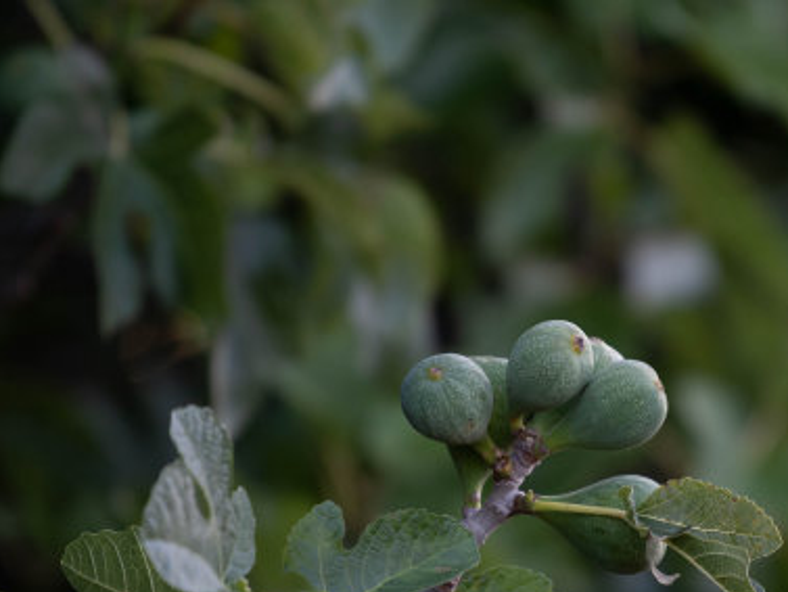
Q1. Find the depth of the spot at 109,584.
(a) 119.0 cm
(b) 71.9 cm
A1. (b)

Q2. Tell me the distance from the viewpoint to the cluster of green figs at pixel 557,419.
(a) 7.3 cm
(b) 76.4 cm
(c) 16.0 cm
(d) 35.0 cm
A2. (b)

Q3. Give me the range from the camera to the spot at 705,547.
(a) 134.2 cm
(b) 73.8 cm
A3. (b)

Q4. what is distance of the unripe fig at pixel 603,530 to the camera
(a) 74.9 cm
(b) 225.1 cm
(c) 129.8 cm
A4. (a)

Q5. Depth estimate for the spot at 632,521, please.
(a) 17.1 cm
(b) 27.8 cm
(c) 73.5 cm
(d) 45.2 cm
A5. (c)

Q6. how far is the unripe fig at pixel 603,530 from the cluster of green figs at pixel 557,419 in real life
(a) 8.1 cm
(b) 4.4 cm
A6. (b)

